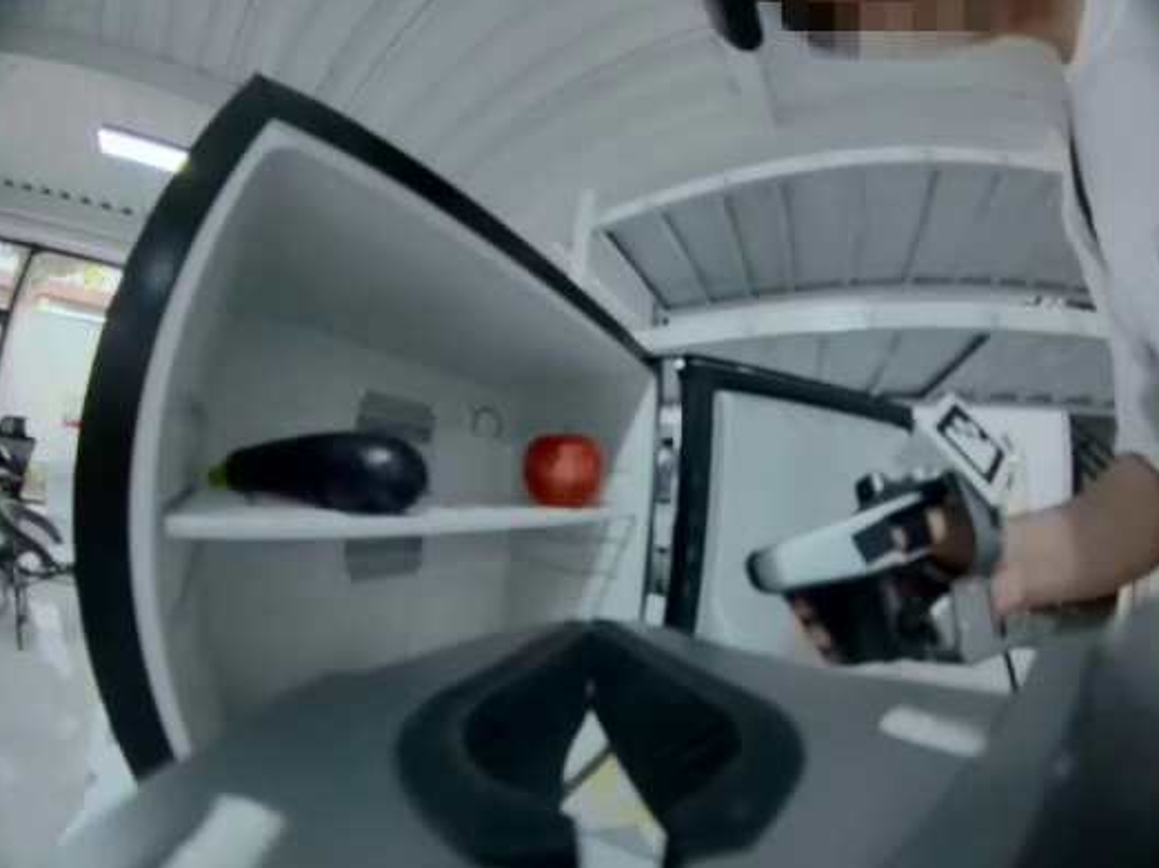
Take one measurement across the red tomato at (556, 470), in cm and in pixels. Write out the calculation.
Actual size: about 7.0 cm
Endpoints: (522, 470), (600, 470)
Size in the image = 600 - 522 = 78 px
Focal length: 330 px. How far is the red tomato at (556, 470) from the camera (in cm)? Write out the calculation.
Distance = focal length * actual size / size in the image = 330 * 7.0 / 78 = 29.6 cm
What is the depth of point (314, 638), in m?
0.241
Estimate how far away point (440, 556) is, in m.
0.371
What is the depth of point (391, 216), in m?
0.133
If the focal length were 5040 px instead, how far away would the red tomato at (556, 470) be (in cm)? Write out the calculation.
Distance = focal length * actual size / size in the image = 5040 * 7.0 / 78 = 452.3 cm
